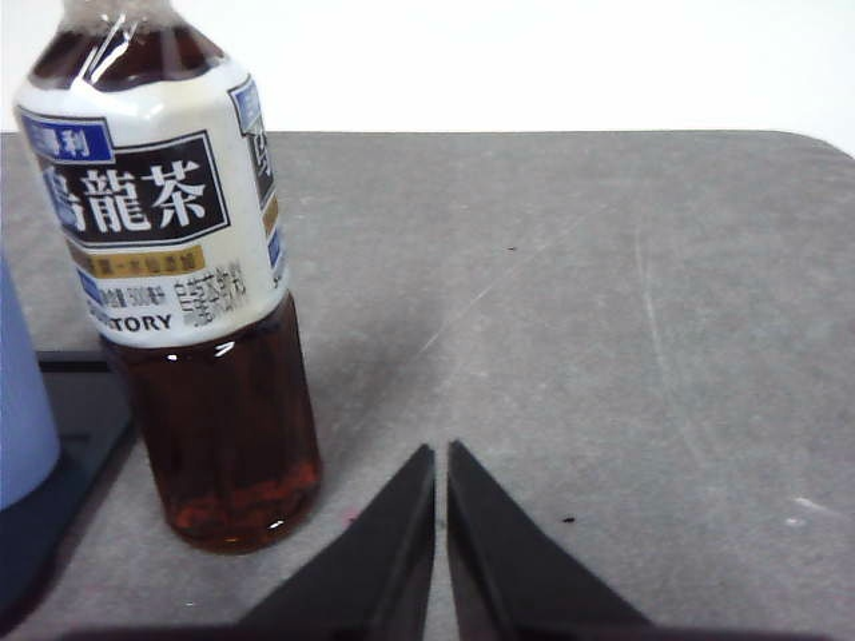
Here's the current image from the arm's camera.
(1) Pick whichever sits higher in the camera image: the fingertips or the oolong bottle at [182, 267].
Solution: the oolong bottle at [182, 267]
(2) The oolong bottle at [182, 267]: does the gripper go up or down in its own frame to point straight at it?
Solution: up
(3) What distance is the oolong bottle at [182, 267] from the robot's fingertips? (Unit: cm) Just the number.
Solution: 9.7
